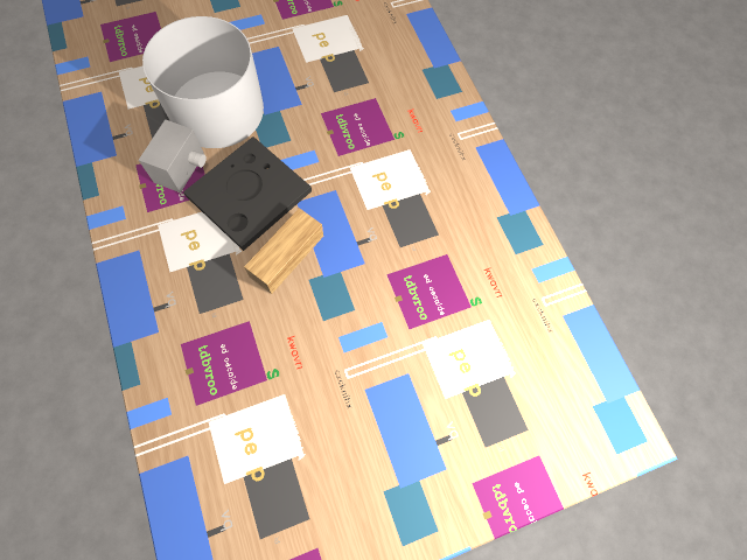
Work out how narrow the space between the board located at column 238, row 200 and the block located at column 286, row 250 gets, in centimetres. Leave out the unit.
2.5
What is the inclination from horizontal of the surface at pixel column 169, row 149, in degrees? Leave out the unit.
0
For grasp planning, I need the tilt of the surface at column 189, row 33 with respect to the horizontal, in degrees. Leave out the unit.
90
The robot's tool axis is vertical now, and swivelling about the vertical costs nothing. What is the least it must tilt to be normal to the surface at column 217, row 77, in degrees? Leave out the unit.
2
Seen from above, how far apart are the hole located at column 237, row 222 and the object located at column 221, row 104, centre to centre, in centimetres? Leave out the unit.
21.7
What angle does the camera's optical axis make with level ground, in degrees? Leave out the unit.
69
